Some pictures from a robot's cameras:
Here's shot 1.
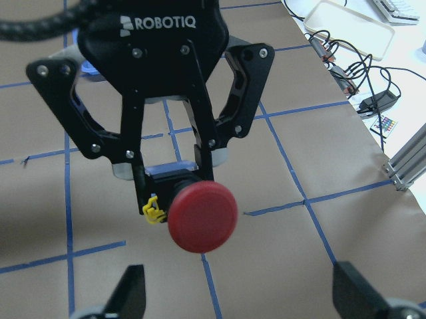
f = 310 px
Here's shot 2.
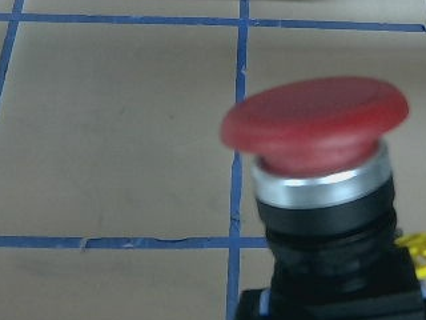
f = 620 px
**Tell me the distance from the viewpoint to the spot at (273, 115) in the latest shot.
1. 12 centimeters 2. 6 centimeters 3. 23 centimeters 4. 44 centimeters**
1.

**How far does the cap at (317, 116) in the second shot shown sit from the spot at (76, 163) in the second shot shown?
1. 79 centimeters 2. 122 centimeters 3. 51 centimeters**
3.

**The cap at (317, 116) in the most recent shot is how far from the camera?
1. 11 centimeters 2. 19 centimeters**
1.

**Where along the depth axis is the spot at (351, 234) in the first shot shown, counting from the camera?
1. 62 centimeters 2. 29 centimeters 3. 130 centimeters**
1.

